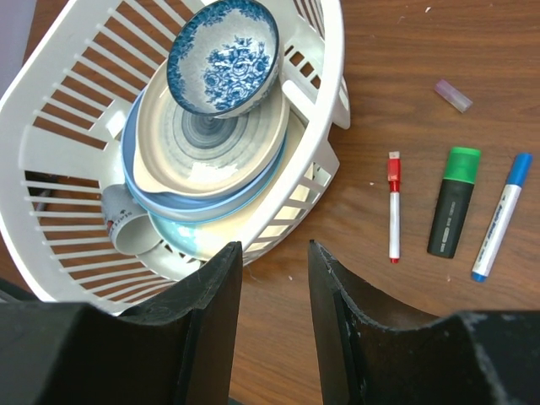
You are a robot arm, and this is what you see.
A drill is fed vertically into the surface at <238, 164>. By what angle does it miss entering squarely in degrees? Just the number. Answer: 6
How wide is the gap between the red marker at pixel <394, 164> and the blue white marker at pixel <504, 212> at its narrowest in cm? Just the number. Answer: 6.4
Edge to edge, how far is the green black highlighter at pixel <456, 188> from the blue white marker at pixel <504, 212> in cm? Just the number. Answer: 1.8
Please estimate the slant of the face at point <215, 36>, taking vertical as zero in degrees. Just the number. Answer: 26
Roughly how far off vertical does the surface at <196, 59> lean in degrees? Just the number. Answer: 24
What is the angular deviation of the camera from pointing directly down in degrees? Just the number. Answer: 26
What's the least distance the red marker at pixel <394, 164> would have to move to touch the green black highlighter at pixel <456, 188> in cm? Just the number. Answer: 2.6
